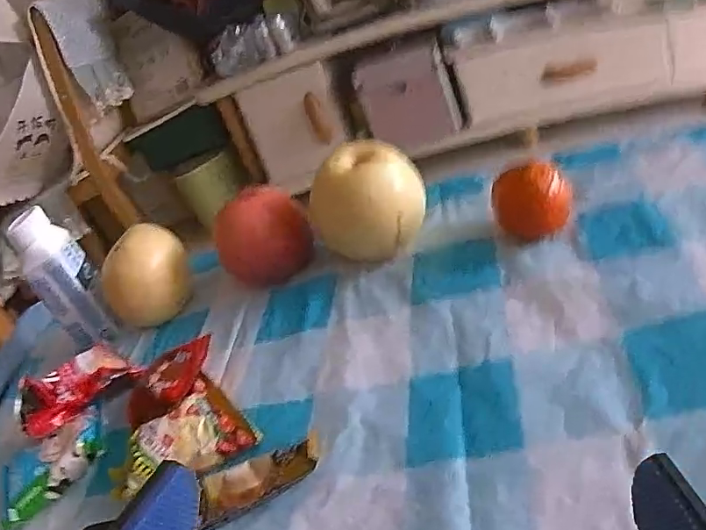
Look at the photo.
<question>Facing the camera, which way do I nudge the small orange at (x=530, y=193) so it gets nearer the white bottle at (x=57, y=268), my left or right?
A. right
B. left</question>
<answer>A. right</answer>
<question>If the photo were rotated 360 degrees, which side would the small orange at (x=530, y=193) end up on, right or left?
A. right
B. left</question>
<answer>A. right</answer>
